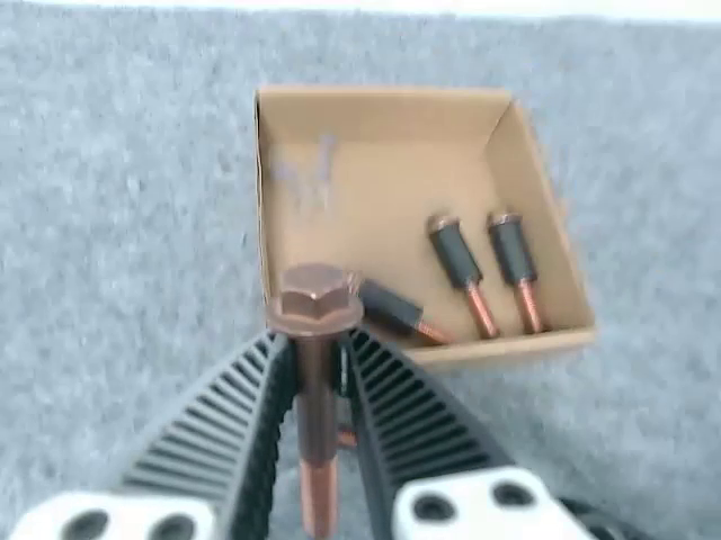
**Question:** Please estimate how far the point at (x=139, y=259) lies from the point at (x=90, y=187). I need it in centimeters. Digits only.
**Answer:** 5.7

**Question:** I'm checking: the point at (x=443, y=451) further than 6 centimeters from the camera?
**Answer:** Yes

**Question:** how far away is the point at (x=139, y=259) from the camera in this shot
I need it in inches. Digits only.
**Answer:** 10.8

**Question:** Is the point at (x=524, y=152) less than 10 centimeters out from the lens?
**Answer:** No

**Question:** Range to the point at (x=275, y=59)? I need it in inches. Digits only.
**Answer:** 14.3

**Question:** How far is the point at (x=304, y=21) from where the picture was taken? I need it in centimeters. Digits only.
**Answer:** 38.3

